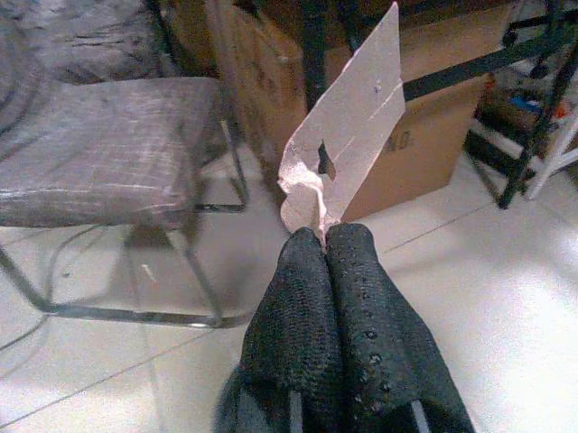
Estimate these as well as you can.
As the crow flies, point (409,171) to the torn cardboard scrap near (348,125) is 84.0 cm.
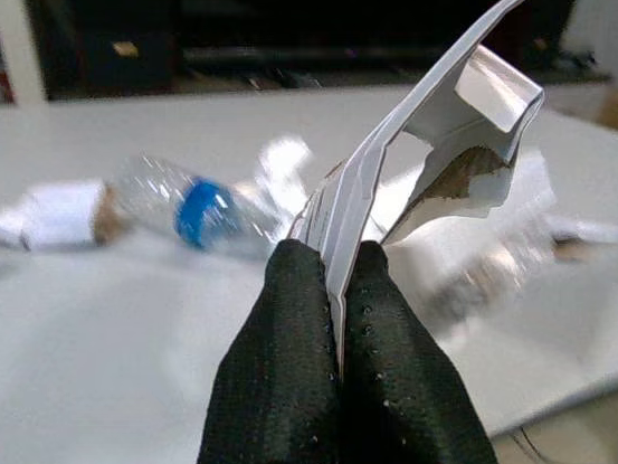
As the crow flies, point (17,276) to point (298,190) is 20.3 cm.
